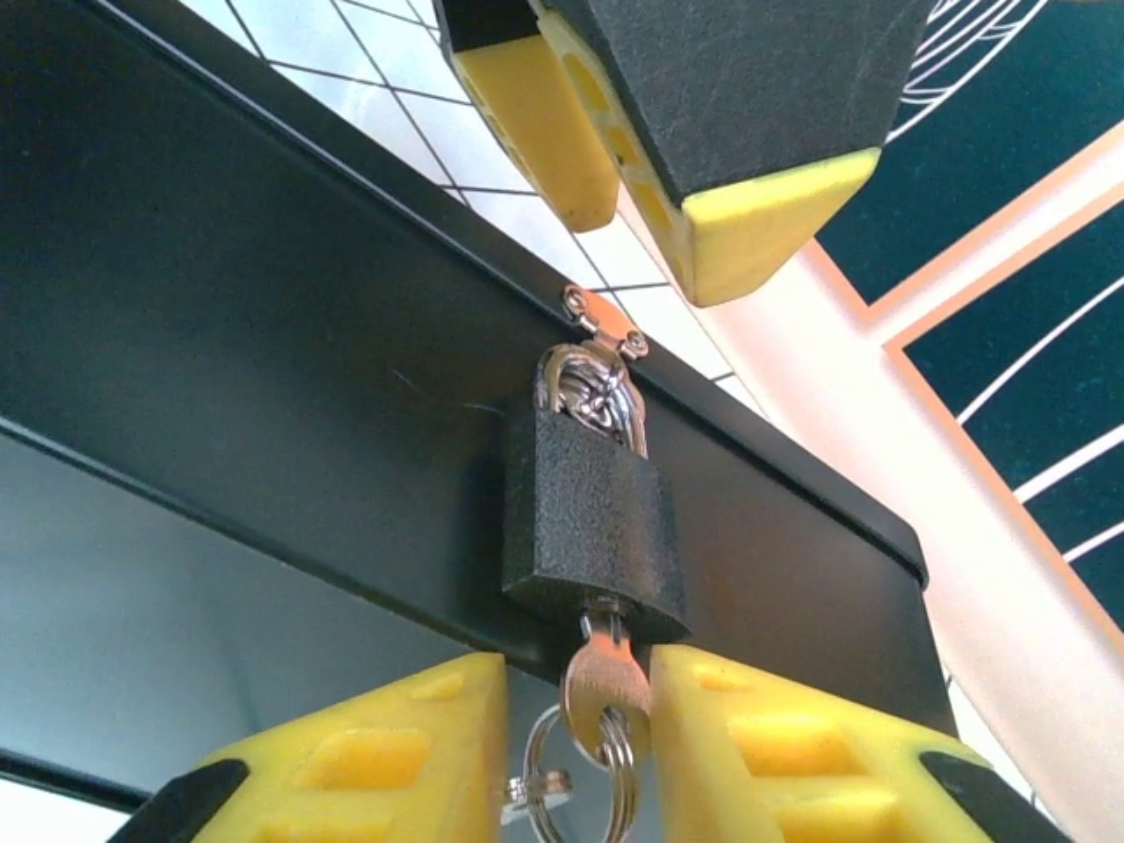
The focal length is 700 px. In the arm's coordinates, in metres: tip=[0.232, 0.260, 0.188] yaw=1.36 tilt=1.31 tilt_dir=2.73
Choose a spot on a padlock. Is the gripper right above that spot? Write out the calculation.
Padlock: pixel (589, 529)
Where the gripper would land: (576, 684)
Offset right in the image ~ -0.005 m
Offset up in the image ~ 0.018 m
Image right, in the arm's axes = (cos(yaw), sin(yaw)) = (cos(1.36), sin(1.36)) = (0.209, 0.978)
Image up, in the arm's axes = (-sin(yaw), cos(yaw)) = (-0.978, 0.209)
Move = offset right * image right + offset up * image up = -0.005 * (0.209, 0.978) + 0.018 * (-0.978, 0.209) = (-0.019, -0.001) m
Target = tip + move = (0.232, 0.260) + (-0.019, -0.001) = (0.213, 0.259) m
Distance to move = sqrt((-0.019)**2 + (-0.001)**2) = 0.019 m
Lined up (within 0.02 m)? 0.019 < 0.02, so yes
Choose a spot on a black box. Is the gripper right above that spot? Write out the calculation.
Black box: pixel (266, 336)
Where the gripper would land: (576, 684)
Offset right in the image ~ -0.053 m
Offset up in the image ~ 0.039 m
Image right, in the arm's axes = (cos(yaw), sin(yaw)) = (cos(1.36), sin(1.36)) = (0.209, 0.978)
Image up, in the arm's axes = (-sin(yaw), cos(yaw)) = (-0.978, 0.209)
Move = offset right * image right + offset up * image up = -0.053 * (0.209, 0.978) + 0.039 * (-0.978, 0.209) = (-0.049, -0.044) m
Target = tip + move = (0.232, 0.260) + (-0.049, -0.044) = (0.183, 0.216) m
Distance to move = sqrt((-0.049)**2 + (-0.044)**2) = 0.066 m
Lined up (within 0.02 m)? 0.066 >= 0.02, so no
